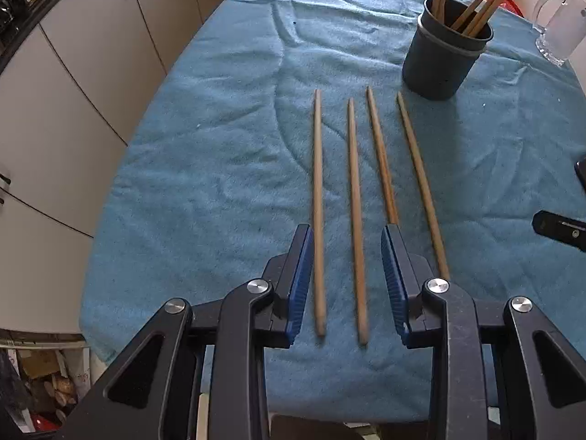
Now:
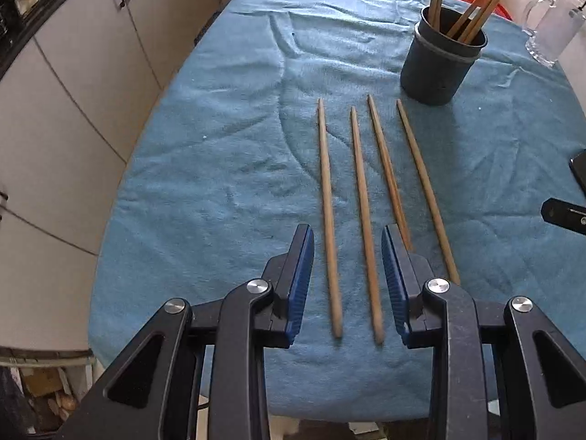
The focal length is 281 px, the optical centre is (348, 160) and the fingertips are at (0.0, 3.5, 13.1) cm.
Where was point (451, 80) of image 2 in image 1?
[454, 74]
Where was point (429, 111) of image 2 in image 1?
[430, 105]
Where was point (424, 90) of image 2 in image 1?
[425, 83]
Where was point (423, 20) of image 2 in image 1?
[426, 11]
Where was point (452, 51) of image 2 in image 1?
[456, 44]
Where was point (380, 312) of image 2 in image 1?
[366, 312]
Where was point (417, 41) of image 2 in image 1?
[419, 33]
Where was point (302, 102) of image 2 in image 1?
[299, 93]
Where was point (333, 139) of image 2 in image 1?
[328, 131]
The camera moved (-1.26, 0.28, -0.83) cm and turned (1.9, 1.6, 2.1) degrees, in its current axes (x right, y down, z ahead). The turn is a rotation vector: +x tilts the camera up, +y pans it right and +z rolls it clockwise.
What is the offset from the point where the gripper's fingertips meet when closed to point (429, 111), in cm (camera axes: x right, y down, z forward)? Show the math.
In image 1: (430, 105)
Lens distortion: too large to triangulate
Estimated depth ~ 33.3 cm
Right of the camera ~ 9.9 cm
Down from the camera ~ -6.1 cm
From the fingertips = (right, down, depth) - fingertips = (9.9, -6.1, 33.3) - (0.0, 3.5, 13.1) = (9.9, -9.6, 20.2) cm
Between the fingers? no
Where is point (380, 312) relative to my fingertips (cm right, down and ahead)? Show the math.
In image 1: (366, 312)
Lens distortion: large, but it mostly cancels out here
Corrected for the turn = (366, 312) rotated by (-1.9, -1.6, -2.1) degrees = (364, 323)
Parallax in x = 364 - 380 = -16 px
Pixels from centre = 364 - 348 = 16 px
Depth = (focal length * move right - pixels from centre * move ahead) / parallax = (281 * (-1.26) - 16 * (-0.83)) / (-16) = (-354.06 - (-13.28)) / (-16) = -340.78 / (-16) = 21.3 cm
Right of the camera ~ 2.7 cm
Down from the camera ~ 13.0 cm
From the fingertips = (right, down, depth) - fingertips = (2.7, 13.0, 21.3) - (0.0, 3.5, 13.1) = (2.7, 9.5, 8.2) cm
Between the fingers? no
